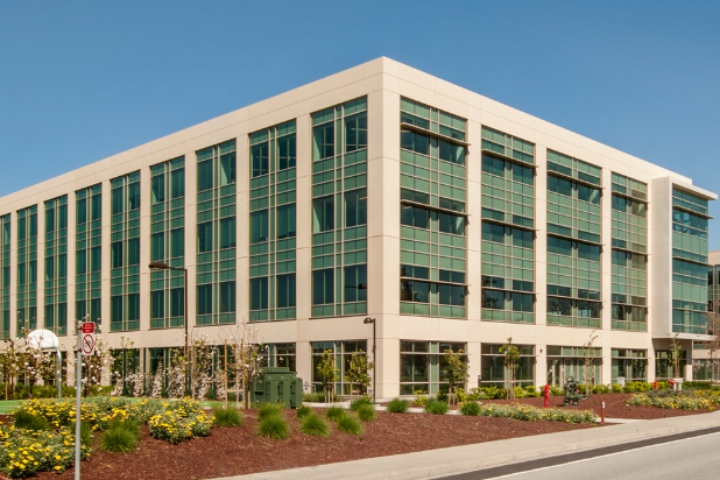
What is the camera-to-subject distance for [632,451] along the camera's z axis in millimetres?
20012

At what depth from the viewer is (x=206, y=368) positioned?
43244 millimetres

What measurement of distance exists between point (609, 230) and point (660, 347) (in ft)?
36.2

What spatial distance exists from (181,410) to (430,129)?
28609 mm

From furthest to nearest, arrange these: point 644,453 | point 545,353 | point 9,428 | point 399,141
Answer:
point 545,353 → point 399,141 → point 644,453 → point 9,428

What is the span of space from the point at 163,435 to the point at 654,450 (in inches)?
460

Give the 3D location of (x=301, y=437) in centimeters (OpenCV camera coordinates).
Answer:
(-133, 465, 1987)

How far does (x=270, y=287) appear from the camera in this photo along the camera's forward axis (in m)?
48.4

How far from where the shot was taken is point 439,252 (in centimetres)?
4465

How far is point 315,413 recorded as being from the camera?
72.9ft

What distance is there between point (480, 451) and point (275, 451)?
16.1 ft

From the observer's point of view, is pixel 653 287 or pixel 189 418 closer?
pixel 189 418

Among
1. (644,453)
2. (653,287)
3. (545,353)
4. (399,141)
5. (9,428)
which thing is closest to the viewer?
(9,428)

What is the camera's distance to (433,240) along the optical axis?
44403mm

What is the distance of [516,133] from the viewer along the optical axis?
50048 millimetres

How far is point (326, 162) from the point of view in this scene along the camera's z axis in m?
45.4

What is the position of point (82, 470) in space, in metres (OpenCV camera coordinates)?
(-4.76, 4.02, 15.26)

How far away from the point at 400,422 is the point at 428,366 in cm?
1872

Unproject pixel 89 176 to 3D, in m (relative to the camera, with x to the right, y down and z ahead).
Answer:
(-19.43, -4.59, 64.50)

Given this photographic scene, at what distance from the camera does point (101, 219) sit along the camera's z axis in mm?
62798

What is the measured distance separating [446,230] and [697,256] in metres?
29.6

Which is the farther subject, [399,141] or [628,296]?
[628,296]

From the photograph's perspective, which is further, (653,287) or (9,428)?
(653,287)
